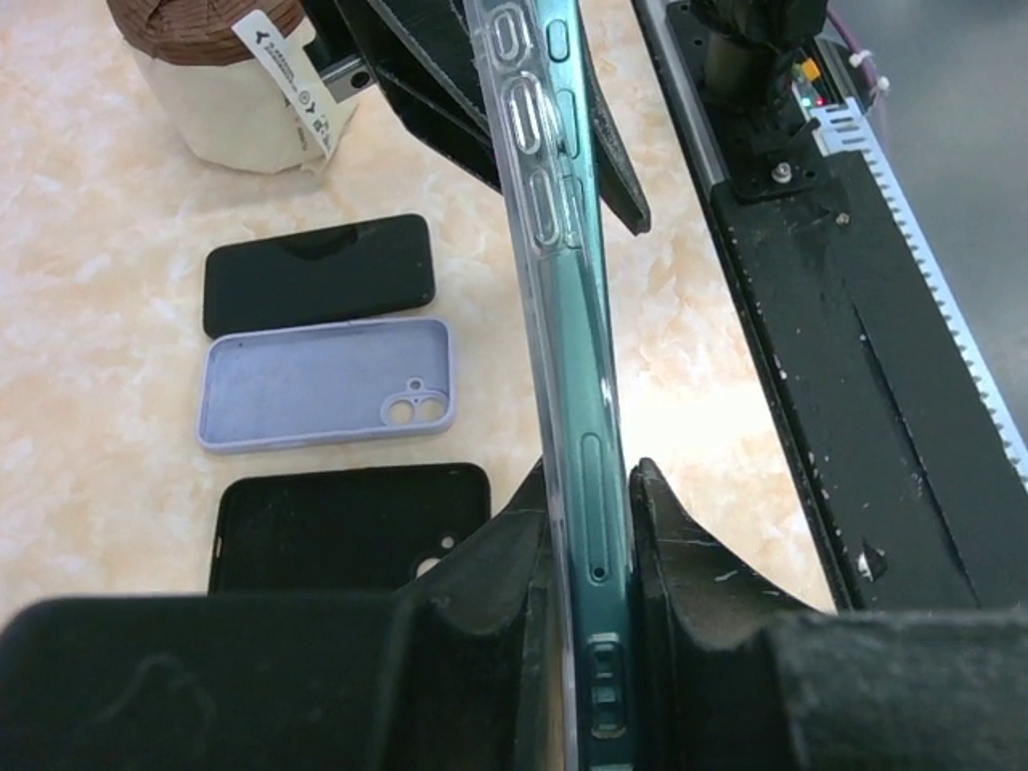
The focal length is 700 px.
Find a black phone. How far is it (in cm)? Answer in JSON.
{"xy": [322, 273], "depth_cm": 45.2}
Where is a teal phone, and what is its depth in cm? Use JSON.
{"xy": [593, 402], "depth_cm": 9.3}
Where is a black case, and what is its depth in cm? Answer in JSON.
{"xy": [349, 527], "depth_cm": 38.8}
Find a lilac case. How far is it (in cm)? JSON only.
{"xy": [326, 381], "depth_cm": 42.4}
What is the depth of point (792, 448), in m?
0.419
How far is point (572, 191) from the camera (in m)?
0.096
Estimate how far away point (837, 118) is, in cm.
51.3
